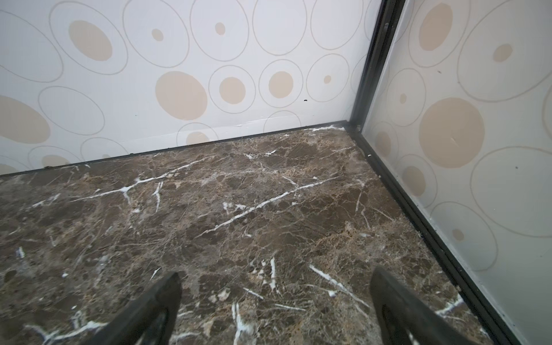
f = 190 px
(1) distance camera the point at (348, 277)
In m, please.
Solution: 0.267 metres
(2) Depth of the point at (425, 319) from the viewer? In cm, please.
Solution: 6.1 centimetres
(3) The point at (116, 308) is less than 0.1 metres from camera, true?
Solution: Nope
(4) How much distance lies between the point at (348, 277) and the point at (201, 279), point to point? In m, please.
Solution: 0.205 metres
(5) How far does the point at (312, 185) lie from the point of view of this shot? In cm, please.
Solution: 37.3 centimetres
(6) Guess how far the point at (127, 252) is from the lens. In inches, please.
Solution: 11.9 inches
